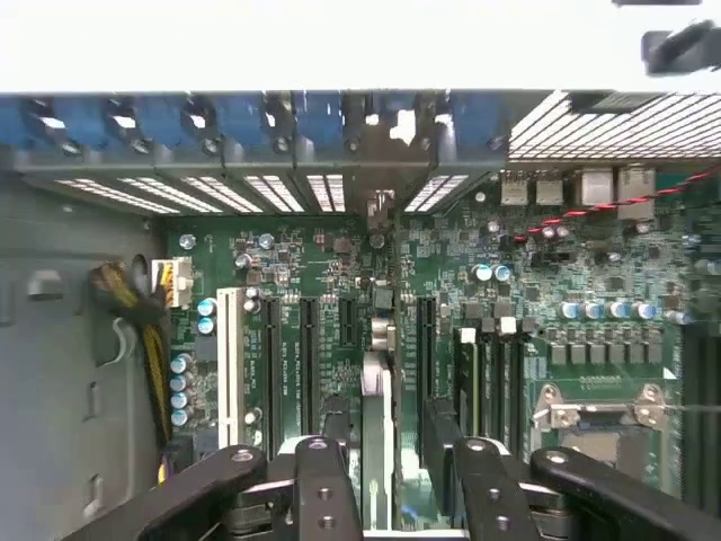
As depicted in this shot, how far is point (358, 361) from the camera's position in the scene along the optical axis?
0.771 feet

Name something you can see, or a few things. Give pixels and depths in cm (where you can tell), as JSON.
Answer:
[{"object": "motherboard", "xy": [338, 282], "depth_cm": 23.6}, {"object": "gpu", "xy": [376, 434]}]

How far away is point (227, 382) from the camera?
0.735 feet

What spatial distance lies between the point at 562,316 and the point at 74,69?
8.98 inches

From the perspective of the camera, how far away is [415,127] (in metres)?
0.13

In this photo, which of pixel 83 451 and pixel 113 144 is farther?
pixel 83 451

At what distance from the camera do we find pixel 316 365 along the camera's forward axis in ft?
0.77

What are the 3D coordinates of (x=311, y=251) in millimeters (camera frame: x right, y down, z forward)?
(-25, -13, 236)

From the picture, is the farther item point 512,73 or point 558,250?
point 558,250

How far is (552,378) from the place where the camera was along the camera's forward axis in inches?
9.34

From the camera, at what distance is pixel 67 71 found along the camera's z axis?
0.279 feet

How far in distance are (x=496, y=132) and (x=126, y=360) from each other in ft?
0.60

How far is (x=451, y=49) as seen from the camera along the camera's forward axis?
8.7 centimetres

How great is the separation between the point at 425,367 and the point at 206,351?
0.374ft

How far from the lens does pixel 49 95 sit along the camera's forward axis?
0.09 metres

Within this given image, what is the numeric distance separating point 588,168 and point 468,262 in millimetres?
72

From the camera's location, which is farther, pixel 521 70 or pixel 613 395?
pixel 613 395

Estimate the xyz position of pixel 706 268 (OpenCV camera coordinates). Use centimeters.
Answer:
(18.9, -0.4, 23.9)
